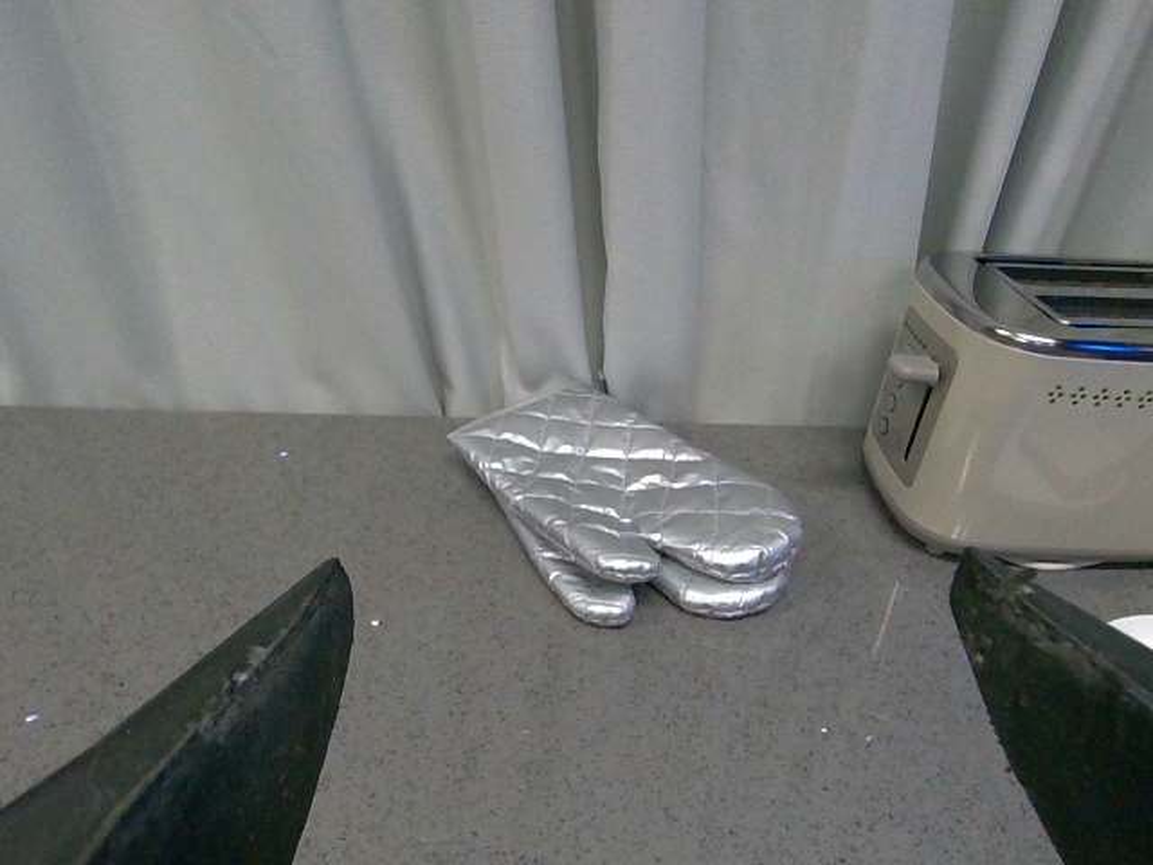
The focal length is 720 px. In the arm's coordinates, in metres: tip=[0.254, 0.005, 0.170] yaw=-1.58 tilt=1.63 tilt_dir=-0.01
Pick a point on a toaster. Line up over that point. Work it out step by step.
Toaster: at (1011, 431)
Where the gripper would land: below the picture
Offset right in the picture ≈ 0.274 m
Offset up in the picture ≈ 0.332 m
Picture right, in the arm's axes = (cos(yaw), sin(yaw)) = (cos(-1.58), sin(-1.58)) = (-0.009, -1.000)
Picture up, in the arm's axes = (-sin(yaw), cos(yaw)) = (1.000, -0.009)
Move = offset right · picture right + offset up · picture up = 0.274 · (-0.009, -1.000) + 0.332 · (1.000, -0.009) = (0.330, -0.277) m
Goal = tip + move = (0.254, 0.005) + (0.330, -0.277) = (0.584, -0.272) m
Distance to move = √(0.330² + (-0.277)²) = 0.431 m
Lined up before the move (within 0.02 m)? 0.431 ≥ 0.02, so no
